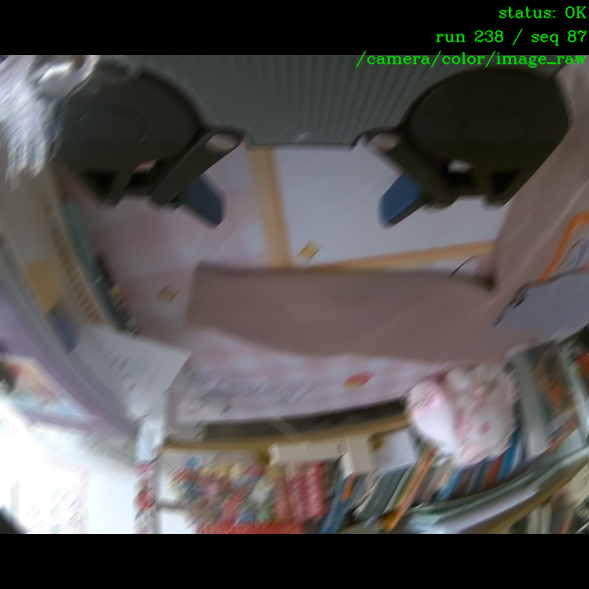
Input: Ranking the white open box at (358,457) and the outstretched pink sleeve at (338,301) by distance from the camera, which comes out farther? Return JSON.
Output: {"value": "white open box"}
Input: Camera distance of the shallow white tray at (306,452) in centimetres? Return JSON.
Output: {"value_cm": 41}
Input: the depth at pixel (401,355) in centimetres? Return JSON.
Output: {"value_cm": 32}
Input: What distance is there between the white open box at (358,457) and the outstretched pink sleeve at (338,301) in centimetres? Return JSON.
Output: {"value_cm": 34}
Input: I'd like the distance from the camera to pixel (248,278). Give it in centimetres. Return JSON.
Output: {"value_cm": 21}
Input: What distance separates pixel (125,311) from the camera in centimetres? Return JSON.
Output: {"value_cm": 22}
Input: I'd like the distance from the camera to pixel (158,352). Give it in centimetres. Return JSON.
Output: {"value_cm": 20}
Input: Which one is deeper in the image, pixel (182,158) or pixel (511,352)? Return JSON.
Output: {"value": "pixel (511,352)"}
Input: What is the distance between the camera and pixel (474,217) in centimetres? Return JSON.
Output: {"value_cm": 19}
